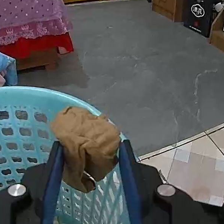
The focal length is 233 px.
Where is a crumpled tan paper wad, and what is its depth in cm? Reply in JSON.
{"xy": [86, 144], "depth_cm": 11.7}
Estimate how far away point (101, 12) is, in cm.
212.5
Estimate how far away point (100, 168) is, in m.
0.118
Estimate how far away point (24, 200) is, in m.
0.072
